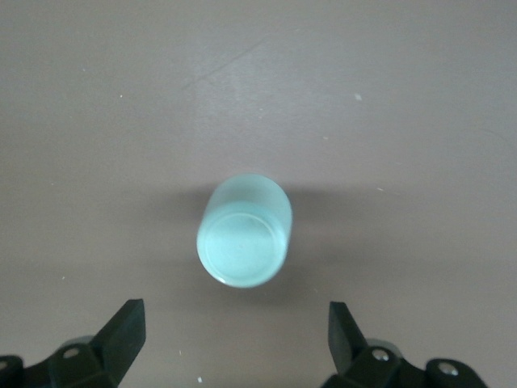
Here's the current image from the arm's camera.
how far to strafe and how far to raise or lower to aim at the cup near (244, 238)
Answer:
right: 0.1 centimeters, up: 2.9 centimeters
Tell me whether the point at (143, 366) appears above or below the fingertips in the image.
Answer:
below
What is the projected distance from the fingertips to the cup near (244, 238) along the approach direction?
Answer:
roughly 3.4 centimeters
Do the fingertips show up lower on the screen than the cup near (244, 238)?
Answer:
yes
